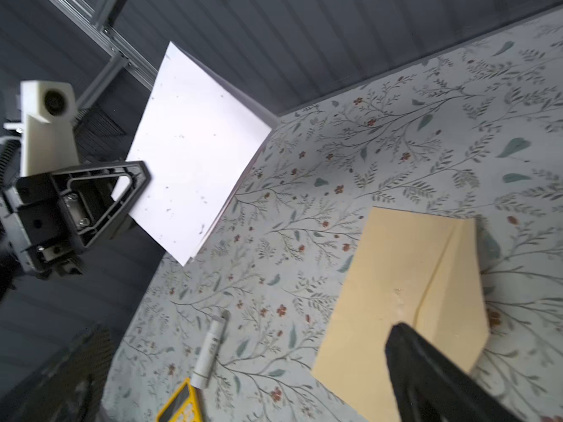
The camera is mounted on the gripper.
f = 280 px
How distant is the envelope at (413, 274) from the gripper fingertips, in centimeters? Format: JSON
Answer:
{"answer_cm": 29.9}
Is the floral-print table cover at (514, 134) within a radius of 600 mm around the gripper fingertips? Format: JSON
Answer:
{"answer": true}
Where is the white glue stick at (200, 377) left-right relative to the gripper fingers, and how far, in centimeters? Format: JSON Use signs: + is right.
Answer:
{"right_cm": -7.1}
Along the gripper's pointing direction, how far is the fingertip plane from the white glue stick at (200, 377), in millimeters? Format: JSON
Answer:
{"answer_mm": 195}
